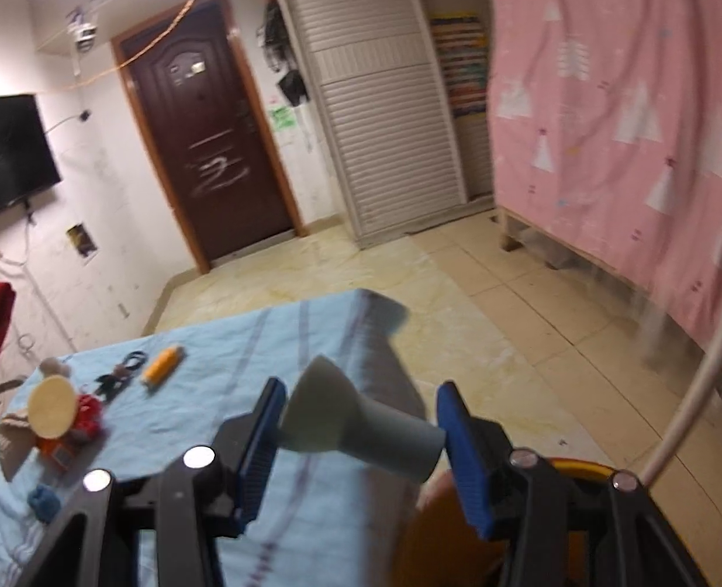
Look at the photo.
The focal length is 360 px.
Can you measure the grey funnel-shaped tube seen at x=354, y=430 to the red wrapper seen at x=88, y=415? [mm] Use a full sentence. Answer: Going straight from the grey funnel-shaped tube seen at x=354, y=430 to the red wrapper seen at x=88, y=415 covers 310 mm.
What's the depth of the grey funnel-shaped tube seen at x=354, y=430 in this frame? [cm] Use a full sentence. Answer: The grey funnel-shaped tube seen at x=354, y=430 has a depth from the camera of 9.9 cm.
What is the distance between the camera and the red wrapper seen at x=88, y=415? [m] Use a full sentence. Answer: Along the camera's viewing axis, the red wrapper seen at x=88, y=415 is 0.255 m out.
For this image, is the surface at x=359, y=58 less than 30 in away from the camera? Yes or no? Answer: no
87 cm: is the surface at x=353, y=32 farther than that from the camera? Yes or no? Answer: yes
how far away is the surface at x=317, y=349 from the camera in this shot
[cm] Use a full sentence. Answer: In camera coordinates, the surface at x=317, y=349 has a depth of 29.3 cm.
